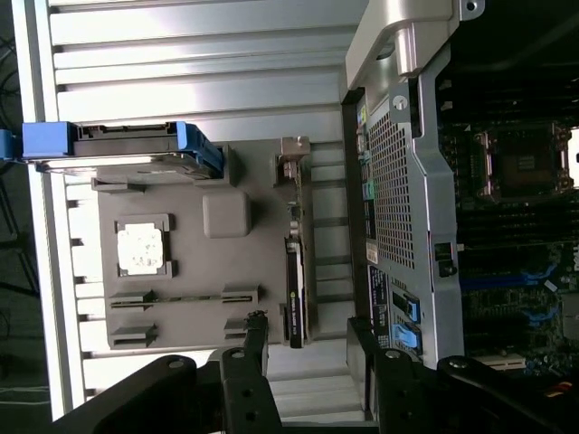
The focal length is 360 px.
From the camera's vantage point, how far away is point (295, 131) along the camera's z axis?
36.5 cm

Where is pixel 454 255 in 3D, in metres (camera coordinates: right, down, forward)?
(0.096, 0.020, 0.204)

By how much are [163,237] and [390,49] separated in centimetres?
27.2

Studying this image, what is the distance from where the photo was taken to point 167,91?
0.36 m

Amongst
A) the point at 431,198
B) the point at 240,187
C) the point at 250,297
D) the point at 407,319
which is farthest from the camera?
the point at 240,187

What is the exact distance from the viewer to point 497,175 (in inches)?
13.80

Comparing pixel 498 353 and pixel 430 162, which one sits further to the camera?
pixel 498 353

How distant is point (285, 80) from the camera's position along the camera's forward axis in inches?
14.35

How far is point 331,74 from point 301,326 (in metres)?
0.25

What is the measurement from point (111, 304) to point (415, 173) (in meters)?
0.29

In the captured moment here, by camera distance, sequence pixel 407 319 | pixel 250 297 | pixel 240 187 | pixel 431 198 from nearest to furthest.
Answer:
pixel 431 198 → pixel 407 319 → pixel 250 297 → pixel 240 187

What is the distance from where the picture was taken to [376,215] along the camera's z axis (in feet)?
1.02

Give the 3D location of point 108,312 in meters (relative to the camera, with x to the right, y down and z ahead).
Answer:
(-0.173, 0.087, 0.339)

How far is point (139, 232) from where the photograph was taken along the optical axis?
345mm

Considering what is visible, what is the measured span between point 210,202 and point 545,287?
0.35 meters

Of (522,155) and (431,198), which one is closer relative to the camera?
(431,198)

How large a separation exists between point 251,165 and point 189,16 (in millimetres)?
166

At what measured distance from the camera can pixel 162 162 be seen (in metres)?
0.22

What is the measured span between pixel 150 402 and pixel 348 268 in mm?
301

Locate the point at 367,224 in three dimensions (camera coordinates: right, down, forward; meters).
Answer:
(0.076, 0.003, 0.343)

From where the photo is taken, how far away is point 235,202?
8.79 inches

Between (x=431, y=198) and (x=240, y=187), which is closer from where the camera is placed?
(x=431, y=198)

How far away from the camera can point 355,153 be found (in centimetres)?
35.0
